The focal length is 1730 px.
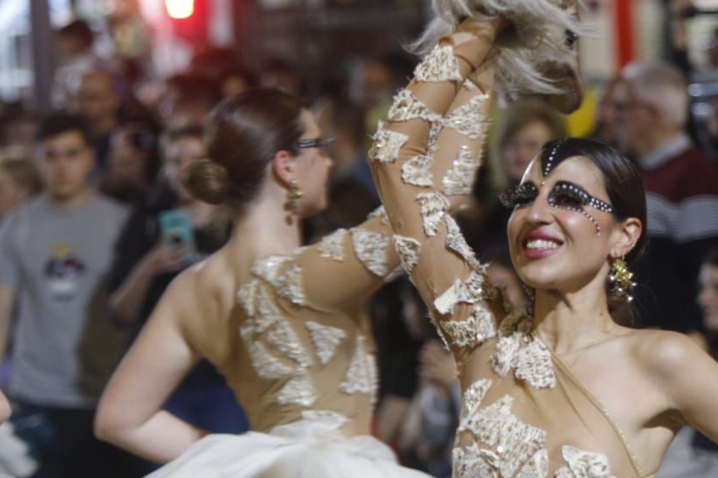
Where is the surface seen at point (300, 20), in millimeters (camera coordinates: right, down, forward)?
(-649, -2464, 19658)

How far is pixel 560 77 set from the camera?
12.7 ft

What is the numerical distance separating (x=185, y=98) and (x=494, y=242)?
7.31 ft

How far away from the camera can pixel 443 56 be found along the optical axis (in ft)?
12.0

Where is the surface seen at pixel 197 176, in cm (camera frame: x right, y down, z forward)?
(-45, -17, 486)

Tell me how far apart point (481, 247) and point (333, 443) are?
3055mm

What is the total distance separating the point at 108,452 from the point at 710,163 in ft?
9.32

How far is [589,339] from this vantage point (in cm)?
353

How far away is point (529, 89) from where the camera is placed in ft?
12.6

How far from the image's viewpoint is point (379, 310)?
785 centimetres

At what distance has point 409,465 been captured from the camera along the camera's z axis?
298 inches

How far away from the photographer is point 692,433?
267 inches

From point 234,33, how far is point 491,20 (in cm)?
1734

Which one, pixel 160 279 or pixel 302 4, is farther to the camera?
pixel 302 4

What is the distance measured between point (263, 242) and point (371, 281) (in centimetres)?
40

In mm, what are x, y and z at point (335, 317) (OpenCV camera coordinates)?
(-62, 210, 4647)

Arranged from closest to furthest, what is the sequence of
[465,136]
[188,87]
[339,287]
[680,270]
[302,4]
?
1. [465,136]
2. [339,287]
3. [680,270]
4. [188,87]
5. [302,4]

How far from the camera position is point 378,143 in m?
3.62

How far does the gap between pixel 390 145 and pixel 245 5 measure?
17.4 metres

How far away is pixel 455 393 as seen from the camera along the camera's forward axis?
7.13 metres

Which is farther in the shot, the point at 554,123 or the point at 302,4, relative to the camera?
the point at 302,4

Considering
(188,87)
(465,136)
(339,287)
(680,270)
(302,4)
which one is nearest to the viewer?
(465,136)

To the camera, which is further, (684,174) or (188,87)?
(188,87)
